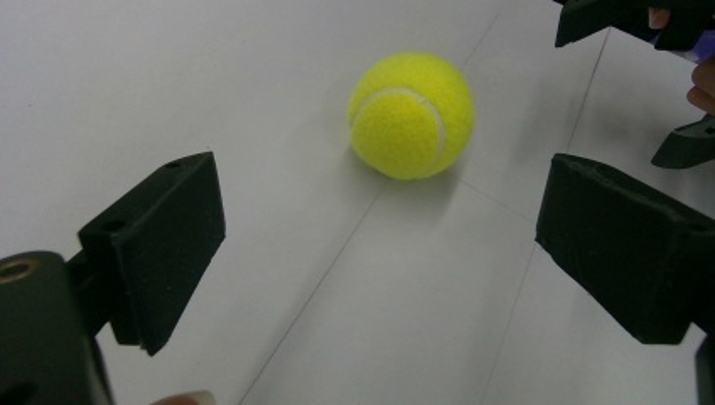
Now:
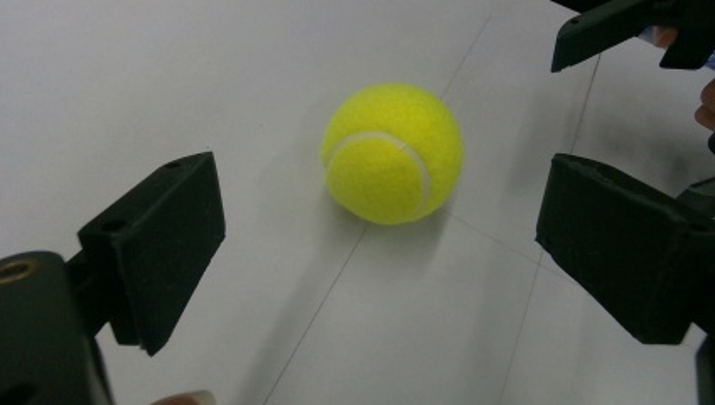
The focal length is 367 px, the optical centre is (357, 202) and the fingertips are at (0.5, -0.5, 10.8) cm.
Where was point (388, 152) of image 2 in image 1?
[409, 105]
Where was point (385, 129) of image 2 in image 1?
[407, 85]
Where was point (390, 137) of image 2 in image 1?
[411, 92]
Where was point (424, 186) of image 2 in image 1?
[439, 138]
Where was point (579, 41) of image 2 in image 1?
[580, 17]
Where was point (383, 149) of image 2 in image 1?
[405, 102]
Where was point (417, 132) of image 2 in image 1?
[435, 89]
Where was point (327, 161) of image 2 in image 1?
[354, 117]
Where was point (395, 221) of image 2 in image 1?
[412, 175]
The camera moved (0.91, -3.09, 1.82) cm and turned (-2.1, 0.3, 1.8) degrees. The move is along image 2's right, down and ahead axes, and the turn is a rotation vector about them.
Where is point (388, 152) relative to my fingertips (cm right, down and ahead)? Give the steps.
Match in image 1: (409, 105)
Lens distortion: small
Corrected for the turn = (409, 105) rotated by (2.1, -0.3, -1.8) degrees = (404, 89)
Parallax in y = 89 - 152 = -63 px
Pixels from centre = 89 - 202 = -113 px
Depth = (focal length · move down - pixels from centre · move ahead) / parallax = (367 · (-3.09) - (-113) · 1.82) / (-63) = (-1134.03 - (-205.66)) / (-63) = -928.37 / (-63) = 14.7 cm
Right of the camera = (x - centre x) · depth / focal length = (388 - 357) · 14.7 / 367 = 1.2 cm
Down from the camera = (y - centre y) · depth / focal length = (152 - 202) · 14.7 / 367 = -2.0 cm
Offset = (right, down, depth) - fingertips = (1.2, -2.0, 14.7) - (0.5, -0.5, 10.8) = (0.7, -1.5, 3.9) cm
Would the fingertips close on that exact spot? no
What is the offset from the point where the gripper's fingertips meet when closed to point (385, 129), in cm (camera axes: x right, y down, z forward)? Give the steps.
Match in image 1: (407, 85)
Lens distortion: small
Corrected for the turn = (407, 85) rotated by (2.1, -0.3, -1.8) degrees = (402, 69)
Parallax in y = 69 - 129 = -60 px
Pixels from centre = 69 - 202 = -133 px
Depth = (focal length · move down - pixels from centre · move ahead) / parallax = (367 · (-3.09) - (-133) · 1.82) / (-60) = (-1134.03 - (-242.06)) / (-60) = -891.97 / (-60) = 14.9 cm
Right of the camera = (x - centre x) · depth / focal length = (385 - 357) · 14.9 / 367 = 1.1 cm
Down from the camera = (y - centre y) · depth / focal length = (129 - 202) · 14.9 / 367 = -3.0 cm
Offset = (right, down, depth) - fingertips = (1.1, -3.0, 14.9) - (0.5, -0.5, 10.8) = (0.6, -2.5, 4.1) cm
Would the fingertips close on that exact spot? no
